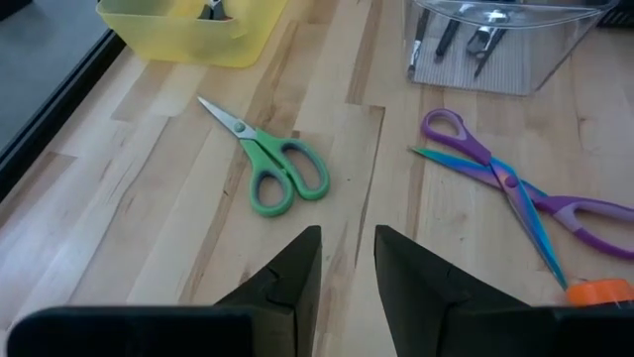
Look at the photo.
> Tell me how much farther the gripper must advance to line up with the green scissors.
0.204 m
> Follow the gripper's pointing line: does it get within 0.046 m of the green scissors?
No
